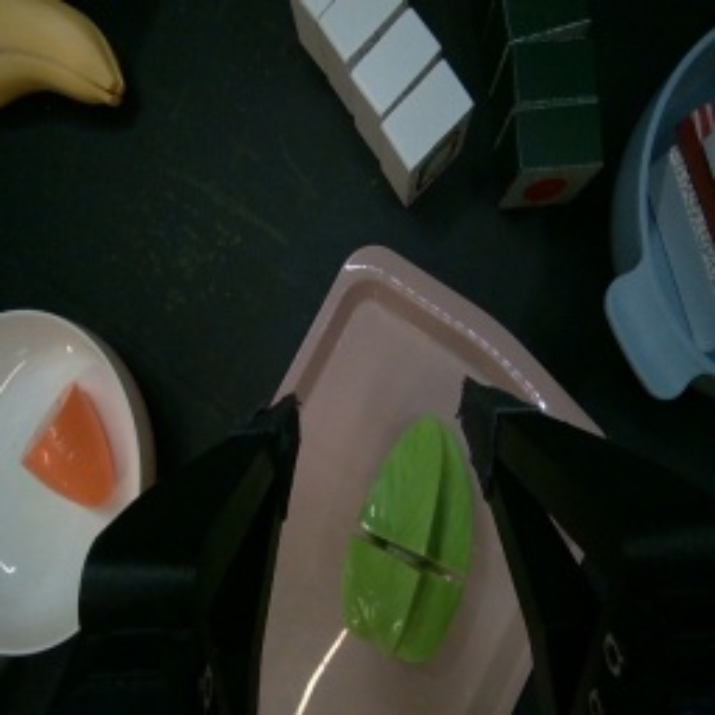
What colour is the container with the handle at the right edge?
The container at the right edge is light blue.
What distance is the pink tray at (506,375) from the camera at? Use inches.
The camera sees the pink tray at (506,375) at a depth of 9 inches.
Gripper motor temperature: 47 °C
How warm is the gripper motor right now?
The gripper motor is at 47 °C.
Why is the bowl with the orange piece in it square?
The bowl holding the orange piece is actually rounded, not square.
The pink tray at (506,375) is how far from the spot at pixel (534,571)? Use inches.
Measured in 3D, the distance from the spot at pixel (534,571) to the pink tray at (506,375) is 6 inches.
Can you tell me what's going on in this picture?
A gripper's two dark fingers reach over a dish holding a leaf-shaped toy that is split across the middle. Around it on a dark surface are a bowl with a small wedge-shaped piece, part of a banana, two rows of blocks and a container with items inside.
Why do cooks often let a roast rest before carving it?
Resting lets the meat hold on to more of its juices when it is cut.
